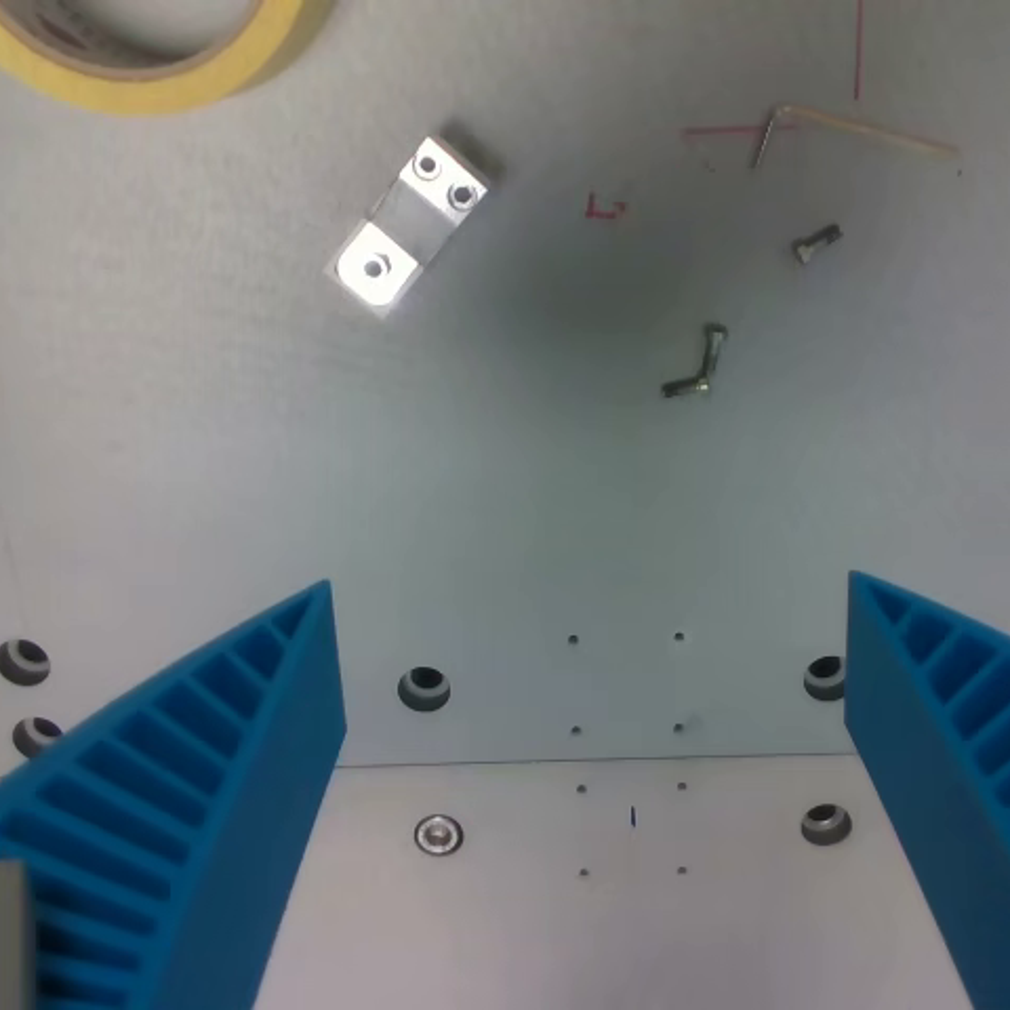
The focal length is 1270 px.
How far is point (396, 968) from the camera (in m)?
0.384
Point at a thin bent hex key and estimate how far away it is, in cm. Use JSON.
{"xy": [849, 125], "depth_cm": 28.4}
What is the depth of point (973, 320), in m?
0.304
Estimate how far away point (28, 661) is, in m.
0.338
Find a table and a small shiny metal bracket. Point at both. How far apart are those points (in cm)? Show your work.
Table: at (533, 506), depth ~ 32.2 cm
Small shiny metal bracket: at (409, 224), depth ~ 28.4 cm
Difference in the image plane ~ 6.8 cm
Depth difference = 32.2 - 28.4 = 3.8 cm
Total distance = sqrt(difference in the image plane**2 + depth difference**2) = sqrt(6.8**2 + 3.8**2) = 7.8 cm
